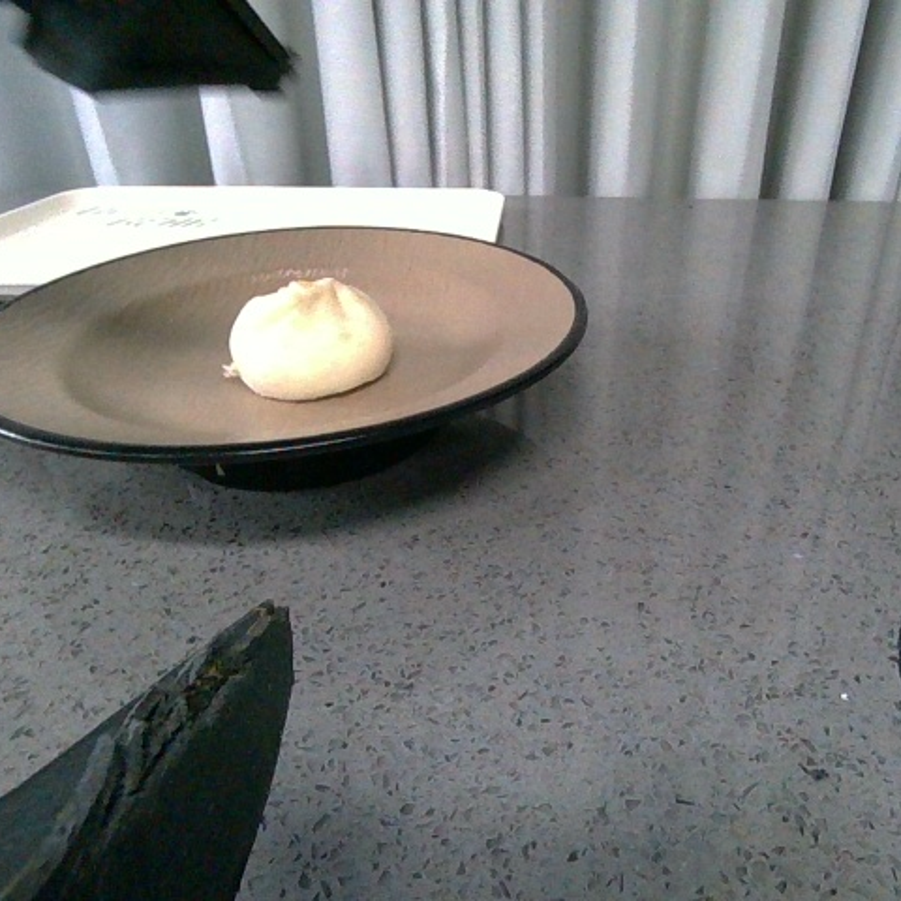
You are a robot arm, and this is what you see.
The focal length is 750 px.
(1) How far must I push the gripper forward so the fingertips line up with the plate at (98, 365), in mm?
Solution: 186
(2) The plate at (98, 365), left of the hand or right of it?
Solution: left
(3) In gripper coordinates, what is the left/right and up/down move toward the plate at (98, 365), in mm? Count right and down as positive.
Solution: [-168, 40]
